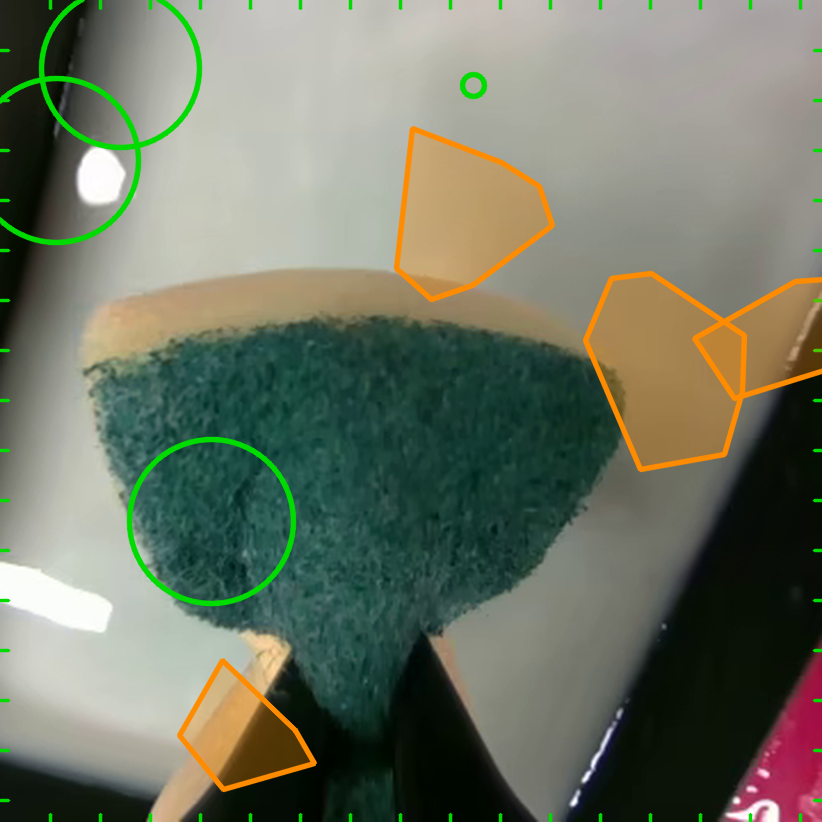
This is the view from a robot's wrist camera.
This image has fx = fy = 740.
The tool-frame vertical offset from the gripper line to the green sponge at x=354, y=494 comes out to 0.03 metres up.
